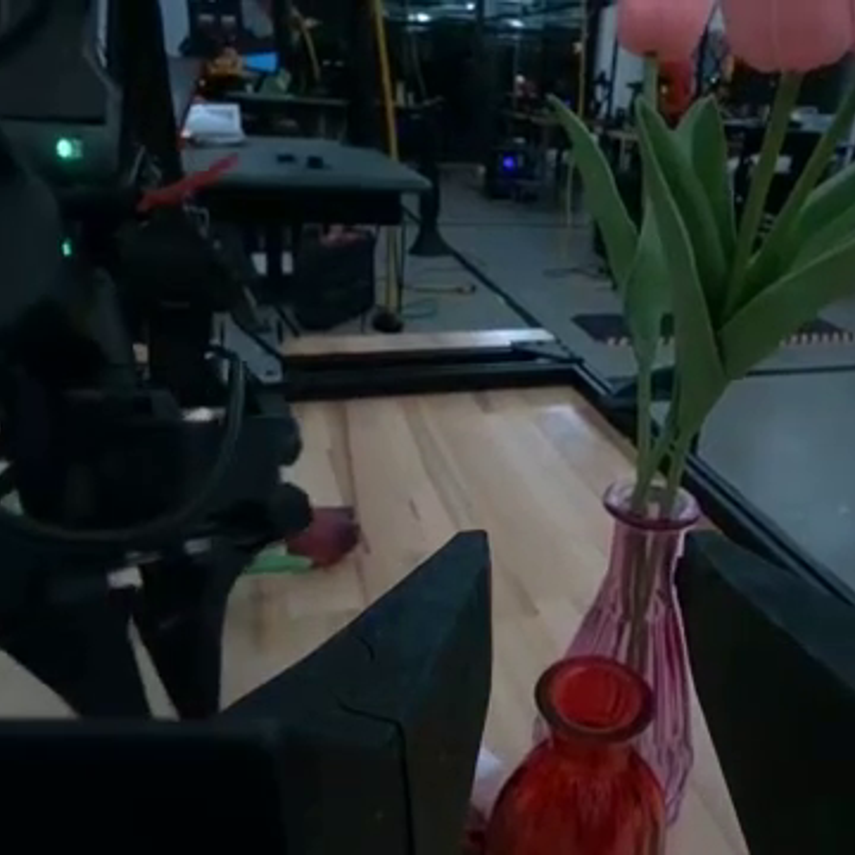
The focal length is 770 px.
1. Robot, how far forward along the gripper's axis is the red vase at x=573, y=773 from your fingertips?
[1] 8.9 centimetres
[2] 4.2 centimetres
1
2. In the picture from the camera on the wrist, what's the up/down difference between the red vase at x=573, y=773 and the gripper's direction line?
[1] up by 12.6 centimetres
[2] down by 12.6 centimetres
2
